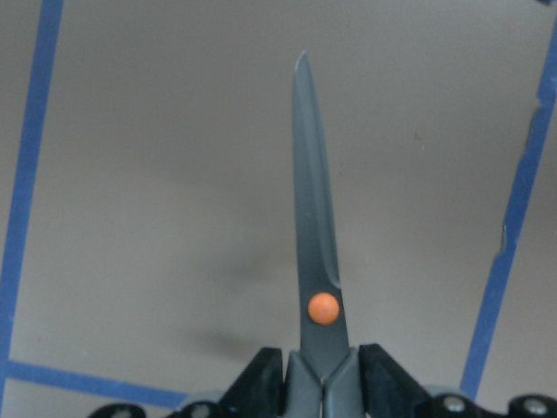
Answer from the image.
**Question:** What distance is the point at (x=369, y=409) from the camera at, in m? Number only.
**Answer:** 0.138

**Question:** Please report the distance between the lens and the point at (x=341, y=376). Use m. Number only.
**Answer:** 0.126

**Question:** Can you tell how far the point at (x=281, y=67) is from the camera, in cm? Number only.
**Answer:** 20.7

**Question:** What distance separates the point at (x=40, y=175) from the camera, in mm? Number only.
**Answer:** 213

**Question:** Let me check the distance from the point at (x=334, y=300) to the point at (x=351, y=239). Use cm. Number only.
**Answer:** 8.1

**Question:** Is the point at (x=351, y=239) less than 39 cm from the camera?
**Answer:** Yes

